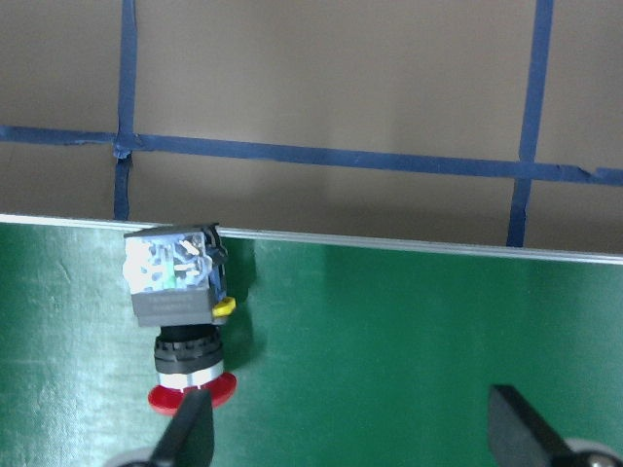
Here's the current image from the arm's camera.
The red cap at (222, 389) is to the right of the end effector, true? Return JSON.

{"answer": false}

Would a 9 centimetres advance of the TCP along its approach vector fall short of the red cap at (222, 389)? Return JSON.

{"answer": false}

